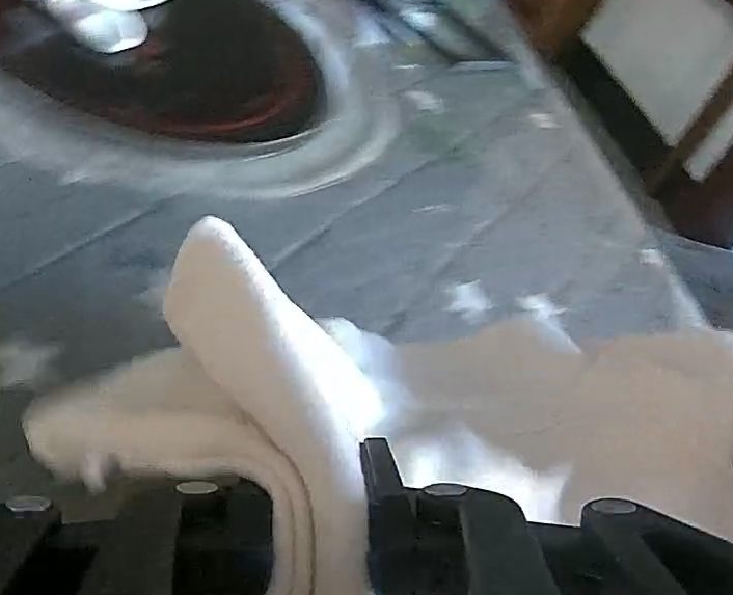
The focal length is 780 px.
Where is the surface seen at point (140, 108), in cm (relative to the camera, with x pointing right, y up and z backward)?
(-10.9, 9.1, -35.4)

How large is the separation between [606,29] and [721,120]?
67.0cm

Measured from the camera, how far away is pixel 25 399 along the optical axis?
224 millimetres

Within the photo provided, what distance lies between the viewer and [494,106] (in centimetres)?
52.8

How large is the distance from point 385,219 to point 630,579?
307 mm

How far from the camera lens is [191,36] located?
1.387 ft

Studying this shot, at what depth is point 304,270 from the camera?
0.325 meters

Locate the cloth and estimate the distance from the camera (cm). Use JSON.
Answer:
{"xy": [274, 371], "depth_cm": 13.5}

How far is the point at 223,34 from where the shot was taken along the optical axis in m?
0.439

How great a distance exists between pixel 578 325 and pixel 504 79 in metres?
0.260

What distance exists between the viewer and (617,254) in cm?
46.6

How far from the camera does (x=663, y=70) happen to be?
2318 millimetres

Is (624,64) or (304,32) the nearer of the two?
(304,32)

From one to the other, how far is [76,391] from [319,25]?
0.349 metres

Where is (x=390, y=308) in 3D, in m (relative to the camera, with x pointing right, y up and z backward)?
(0.011, -0.005, -0.333)

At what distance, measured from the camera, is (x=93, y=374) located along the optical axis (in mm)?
242

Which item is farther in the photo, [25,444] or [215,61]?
[215,61]

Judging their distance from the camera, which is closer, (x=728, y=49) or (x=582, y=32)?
(x=728, y=49)
